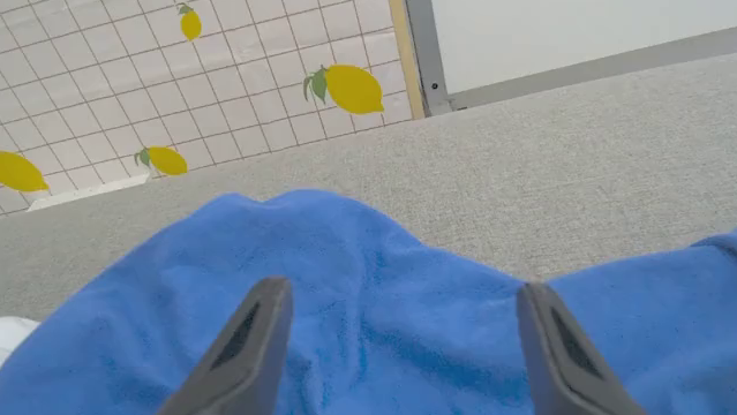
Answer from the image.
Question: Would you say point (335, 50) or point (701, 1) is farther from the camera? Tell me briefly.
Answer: Point (701, 1) is farther.

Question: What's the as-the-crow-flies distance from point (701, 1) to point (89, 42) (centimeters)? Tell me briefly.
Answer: Straight line: 105.2 centimetres.

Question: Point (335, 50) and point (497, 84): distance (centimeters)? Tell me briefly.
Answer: roughly 38.1 centimetres

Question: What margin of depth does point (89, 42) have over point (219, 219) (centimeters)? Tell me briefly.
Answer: The gap is 62.6 centimetres.

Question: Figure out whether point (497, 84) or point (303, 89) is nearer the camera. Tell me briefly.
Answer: It looks like point (303, 89) is nearer.

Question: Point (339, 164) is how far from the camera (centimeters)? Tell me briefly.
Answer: The camera is 37.4 centimetres from point (339, 164).

